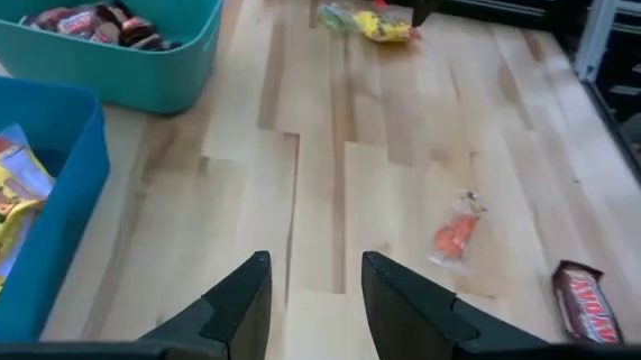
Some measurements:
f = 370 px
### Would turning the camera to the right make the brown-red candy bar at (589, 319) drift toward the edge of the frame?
no

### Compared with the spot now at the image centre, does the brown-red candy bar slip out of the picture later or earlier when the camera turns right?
later

